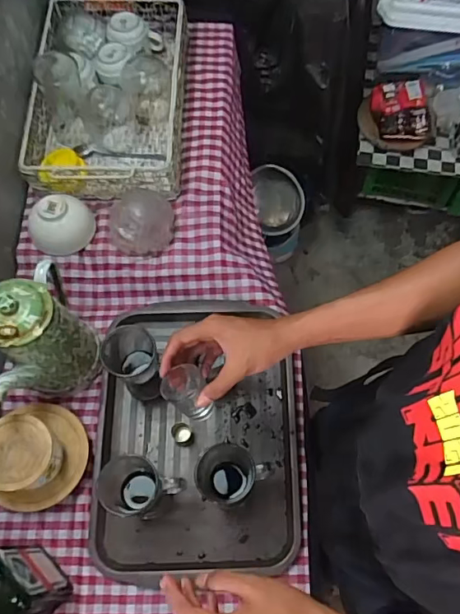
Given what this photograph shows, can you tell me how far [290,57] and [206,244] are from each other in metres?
0.619

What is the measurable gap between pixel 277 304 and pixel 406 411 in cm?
50.8

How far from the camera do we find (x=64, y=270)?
34.77 inches

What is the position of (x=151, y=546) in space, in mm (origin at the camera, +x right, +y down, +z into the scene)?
(-115, 349, 704)

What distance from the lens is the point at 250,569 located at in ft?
2.229

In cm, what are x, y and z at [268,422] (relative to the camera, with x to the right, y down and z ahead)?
(6.2, 18.3, 76.6)

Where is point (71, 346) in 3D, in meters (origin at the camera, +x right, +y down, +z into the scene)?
(-0.230, 0.060, 0.734)

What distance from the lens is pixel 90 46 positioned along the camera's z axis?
1004 millimetres

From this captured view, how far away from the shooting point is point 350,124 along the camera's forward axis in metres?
1.478

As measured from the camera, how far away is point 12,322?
2.105ft

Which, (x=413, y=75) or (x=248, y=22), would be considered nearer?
(x=248, y=22)

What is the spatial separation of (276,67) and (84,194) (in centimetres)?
62.8

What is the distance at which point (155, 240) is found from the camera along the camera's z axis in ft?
2.886

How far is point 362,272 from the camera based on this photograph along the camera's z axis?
1755 millimetres

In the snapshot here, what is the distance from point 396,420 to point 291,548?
0.403 metres

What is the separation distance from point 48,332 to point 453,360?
1.701ft

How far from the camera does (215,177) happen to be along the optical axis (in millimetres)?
947

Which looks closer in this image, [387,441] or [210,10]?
[387,441]

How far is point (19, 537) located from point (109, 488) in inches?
8.46

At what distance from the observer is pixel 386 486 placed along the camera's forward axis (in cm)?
37.9

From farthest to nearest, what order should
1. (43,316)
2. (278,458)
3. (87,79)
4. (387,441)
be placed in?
(87,79)
(278,458)
(43,316)
(387,441)

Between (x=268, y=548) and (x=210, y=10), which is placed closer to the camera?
(x=268, y=548)

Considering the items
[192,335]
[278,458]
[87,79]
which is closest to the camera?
[192,335]
